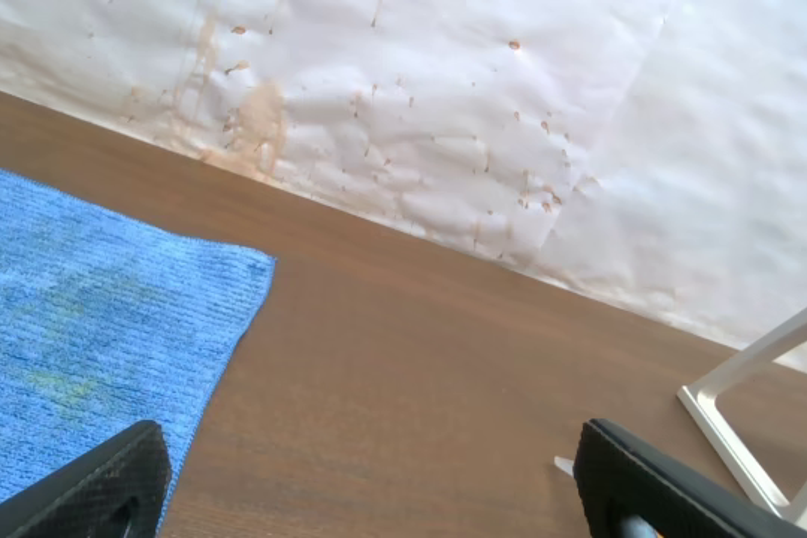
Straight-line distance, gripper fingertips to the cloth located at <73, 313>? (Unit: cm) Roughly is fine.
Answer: around 30 centimetres
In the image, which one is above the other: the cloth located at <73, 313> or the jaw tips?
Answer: the cloth located at <73, 313>
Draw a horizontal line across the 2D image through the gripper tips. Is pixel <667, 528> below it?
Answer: yes
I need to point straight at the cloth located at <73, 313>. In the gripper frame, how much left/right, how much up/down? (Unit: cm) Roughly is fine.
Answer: left 20 centimetres and down 9 centimetres
